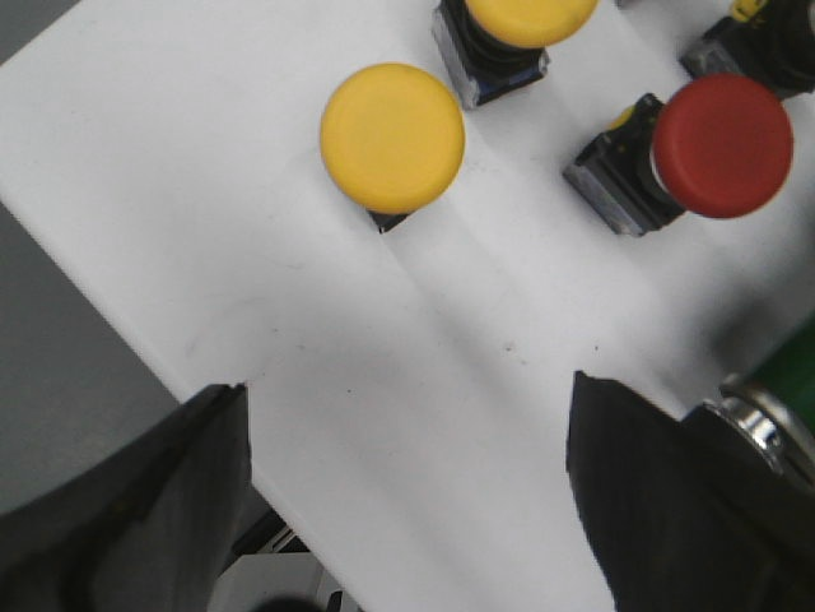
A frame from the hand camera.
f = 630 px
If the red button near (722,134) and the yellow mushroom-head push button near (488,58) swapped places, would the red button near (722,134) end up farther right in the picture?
No
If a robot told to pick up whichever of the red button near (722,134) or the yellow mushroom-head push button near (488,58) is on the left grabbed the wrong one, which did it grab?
The red button
